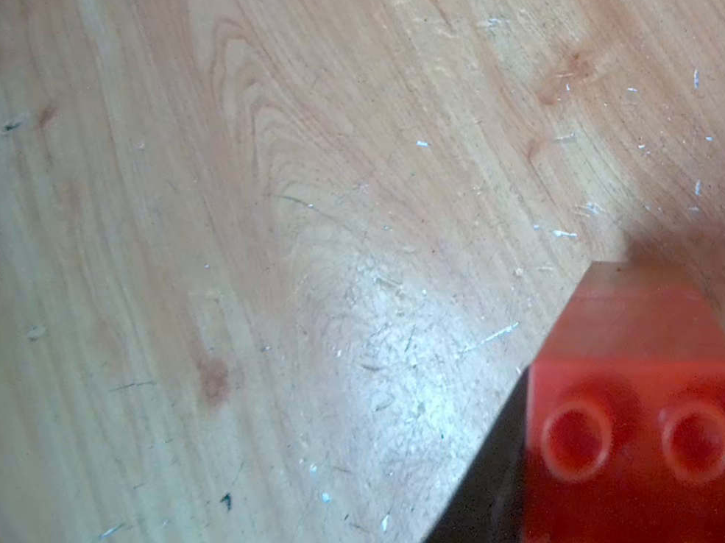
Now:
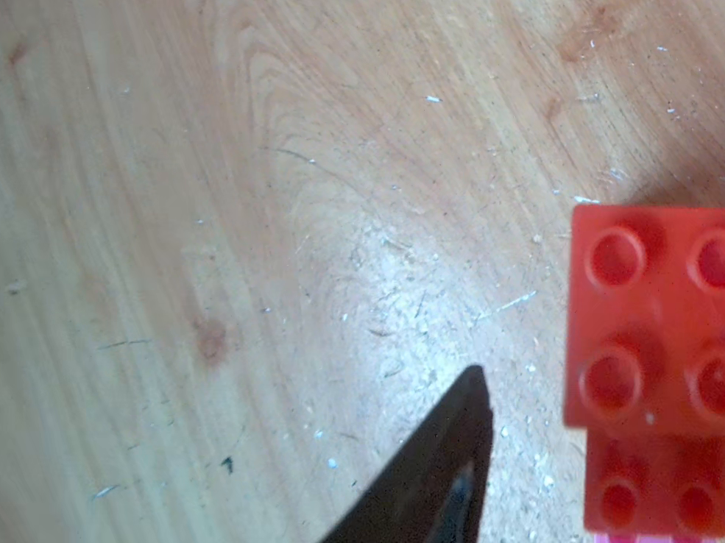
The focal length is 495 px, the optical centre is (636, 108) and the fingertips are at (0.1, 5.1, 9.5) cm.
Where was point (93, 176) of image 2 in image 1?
[110, 227]
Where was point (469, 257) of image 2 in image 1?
[455, 291]
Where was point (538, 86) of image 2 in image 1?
[518, 128]
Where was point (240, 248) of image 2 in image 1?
[242, 290]
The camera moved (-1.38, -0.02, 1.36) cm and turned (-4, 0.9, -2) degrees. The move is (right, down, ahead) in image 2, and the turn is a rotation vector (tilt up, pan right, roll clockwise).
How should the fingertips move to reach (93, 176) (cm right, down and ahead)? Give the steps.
Match in image 1: (110, 227)
Lens distortion: small
With the camera's turn undone = (110, 227) rotated by (4, -0.9, 2) degrees = (97, 174)
Parallax in x = 97 - 93 = 4 px, too small to triangulate
Depth ≈ 18.4 cm
Right of the camera = (x - centre x) × depth / focal length = (93 - 636) × 18.4 / 495 = -20.2 cm
Down from the camera = (y - centre y) × depth / focal length = (176 - 108) × 18.4 / 495 = 2.5 cm
From the fingertips = (right, down, depth) - fingertips = (-20.2, 2.5, 18.4) - (0.1, 5.1, 9.5) = (-20.3, -2.6, 8.9) cm
If I closed now, would that point be between the fingertips? no
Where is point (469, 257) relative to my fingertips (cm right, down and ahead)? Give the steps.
Match in image 1: (455, 291)
Lens distortion: small
With the camera's turn undone = (455, 291) rotated by (4, -0.9, 2) degrees = (445, 247)
Parallax in x = 445 - 469 = -24 px
Pixels from centre = 445 - 636 = -191 px
Depth = (focal length × move right - pixels from centre × move ahead) / parallax = (495 × (-1.38) - (-191) × 1.36) / (-24) = (-683.1 - (-259.76)) / (-24) = -423.34 / (-24) = 17.6 cm
Right of the camera ≈ -6.0 cm
Down from the camera ≈ 4.9 cm
From the fingertips = (right, down, depth) - fingertips = (-6.0, 4.9, 17.6) - (0.1, 5.1, 9.5) = (-6.1, -0.2, 8.1) cm
If I closed now, would that point be between the fingertips? no
